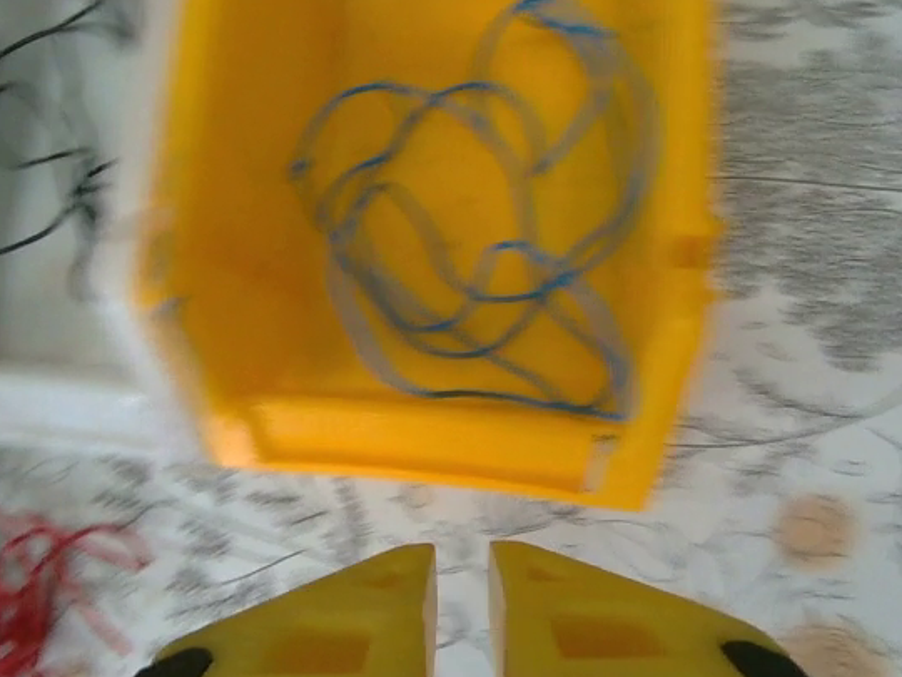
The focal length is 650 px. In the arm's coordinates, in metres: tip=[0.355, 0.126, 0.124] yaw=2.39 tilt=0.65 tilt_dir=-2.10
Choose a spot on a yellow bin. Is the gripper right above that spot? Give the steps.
Yellow bin: pixel (418, 433)
Where the gripper would land: (517, 506)
Error right in the image ~ -0.021 m
Error up in the image ~ 0.021 m
Image right, in the arm's axes = (cos(yaw), sin(yaw)) = (cos(2.39), sin(2.39)) = (-0.731, 0.683)
Image up, in the arm's axes = (-sin(yaw), cos(yaw)) = (-0.683, -0.731)
Move = error right * image right + error up * image up = -0.021 * (-0.731, 0.683) + 0.021 * (-0.683, -0.731) = (0.001, -0.030) m
New position = tip + move = (0.355, 0.126) + (0.001, -0.030) = (0.356, 0.096) m
Length of the move = sqrt(0.001**2 + (-0.030)**2) = 0.030 m
Lined up (within 0.02 m)? 0.030 >= 0.02, so no
